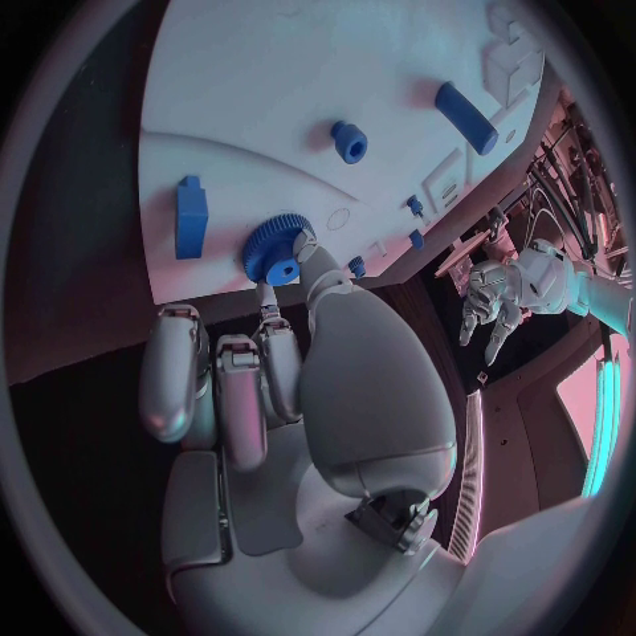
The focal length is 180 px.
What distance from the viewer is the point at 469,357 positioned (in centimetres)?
212.1

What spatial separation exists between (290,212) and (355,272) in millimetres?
150

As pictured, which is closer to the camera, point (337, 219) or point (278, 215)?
point (278, 215)

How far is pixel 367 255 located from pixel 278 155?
21.0 centimetres

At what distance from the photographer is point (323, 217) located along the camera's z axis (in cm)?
13.8

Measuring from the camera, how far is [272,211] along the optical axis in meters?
0.107

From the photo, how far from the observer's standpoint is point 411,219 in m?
0.215

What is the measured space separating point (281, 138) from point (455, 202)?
298 millimetres

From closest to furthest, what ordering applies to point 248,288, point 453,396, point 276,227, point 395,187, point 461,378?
point 276,227
point 395,187
point 248,288
point 453,396
point 461,378

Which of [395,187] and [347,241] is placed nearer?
[395,187]

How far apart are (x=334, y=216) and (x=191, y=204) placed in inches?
4.52

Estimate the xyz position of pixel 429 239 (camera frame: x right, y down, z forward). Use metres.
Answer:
(0.270, -0.148, 0.347)

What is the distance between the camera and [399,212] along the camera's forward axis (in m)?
0.184

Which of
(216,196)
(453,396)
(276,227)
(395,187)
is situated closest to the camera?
(216,196)

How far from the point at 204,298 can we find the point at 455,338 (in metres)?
3.083

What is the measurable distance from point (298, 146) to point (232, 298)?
0.140 m

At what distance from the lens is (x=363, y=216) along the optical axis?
0.162 m

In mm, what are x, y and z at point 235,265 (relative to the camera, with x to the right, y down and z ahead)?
(-62, -34, 133)

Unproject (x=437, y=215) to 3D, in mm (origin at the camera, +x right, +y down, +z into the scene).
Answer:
(210, -140, 239)

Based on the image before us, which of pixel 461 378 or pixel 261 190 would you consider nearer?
pixel 261 190

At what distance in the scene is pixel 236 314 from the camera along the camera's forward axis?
214mm

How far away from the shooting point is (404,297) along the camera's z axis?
1572 millimetres

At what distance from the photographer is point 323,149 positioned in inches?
2.94
